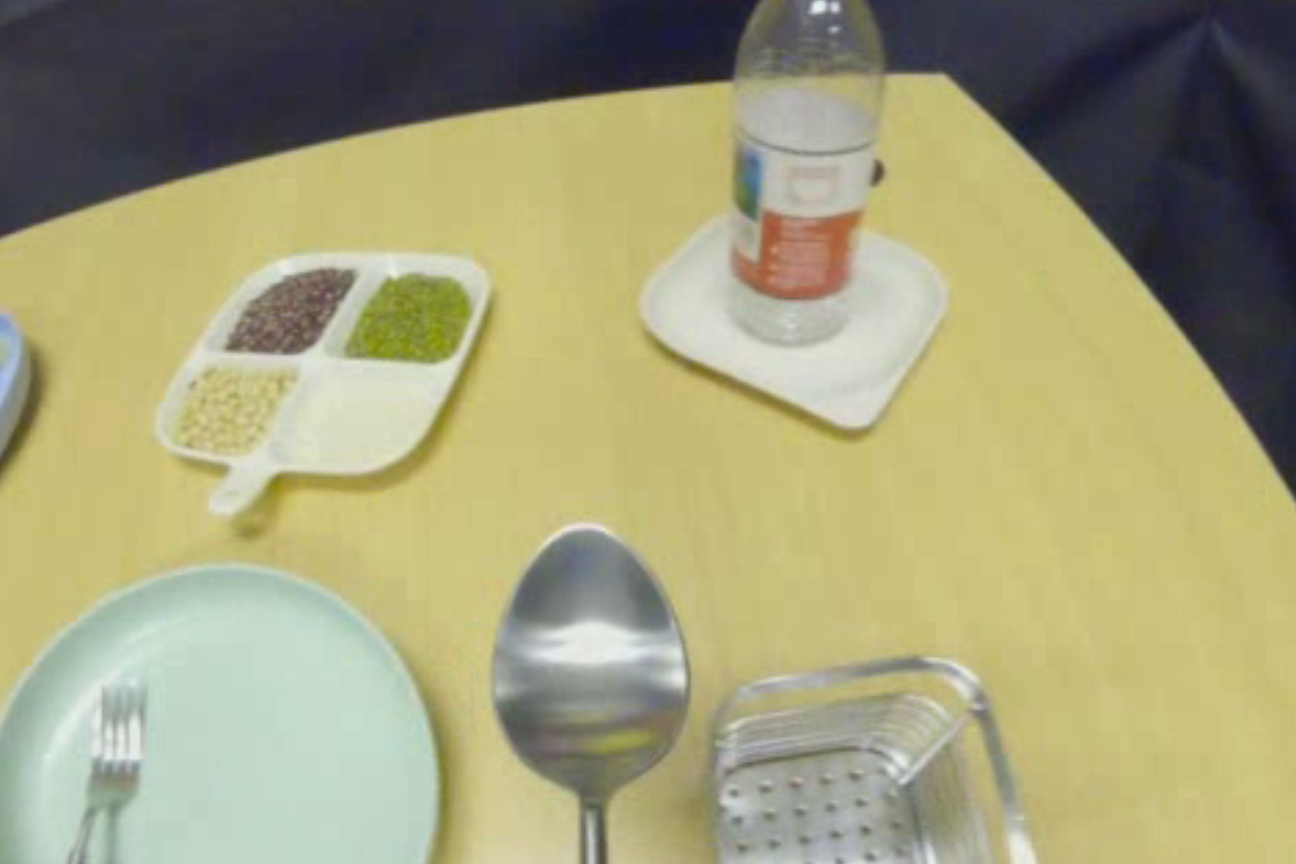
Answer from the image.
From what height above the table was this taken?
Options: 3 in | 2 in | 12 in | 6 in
12 in

